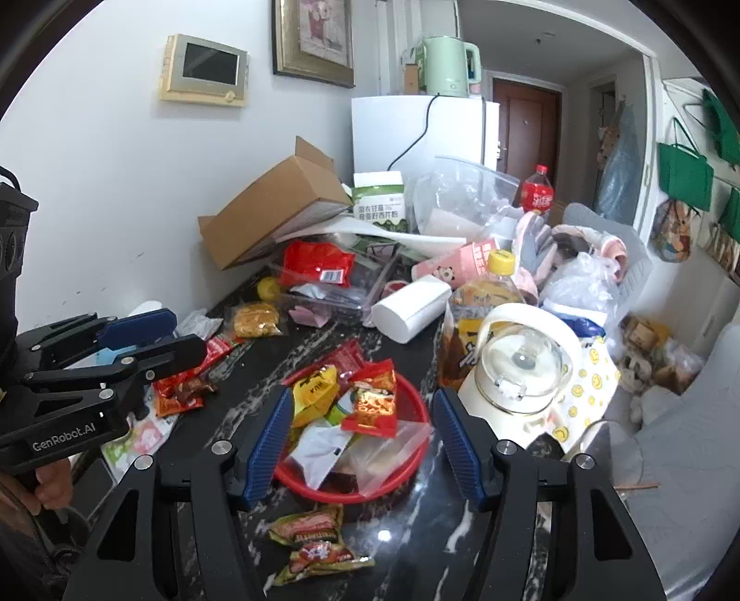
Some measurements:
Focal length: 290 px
Give me the range from the camera to the surface at (324, 134). Reply in plain English. -> The surface at (324, 134) lies at roughly 83.9 cm from the camera.
which is deeper the surface at (347, 492) or the surface at (149, 377)
Reply in plain English. -> Looking at the surface at (347, 492) and the surface at (149, 377), the one further back is the surface at (347, 492).
how far is the surface at (324, 134) from the surface at (264, 390) in real life
Reply in plain English. -> The surface at (324, 134) lies at a distance from the surface at (264, 390) of about 86.9 cm.
90 cm — is the surface at (229, 89) closer than that to the camera? (yes/no) -> Yes.
what depth is the surface at (385, 260) at
Reply in plain English. -> From the lens, the surface at (385, 260) is about 57.7 cm away.
What distance separates the surface at (264, 390) from the camera? Reply in plain English. -> The surface at (264, 390) appears at a camera distance of 38.3 cm.
At what distance from the camera does the surface at (197, 383) appear? Reply in plain English. -> From the viewpoint of this photo, the surface at (197, 383) is 36.5 cm away.
The surface at (229, 89) is how far from the surface at (347, 492)? Reply in plain English. -> The distance separating the surface at (347, 492) and the surface at (229, 89) is roughly 73.1 cm.
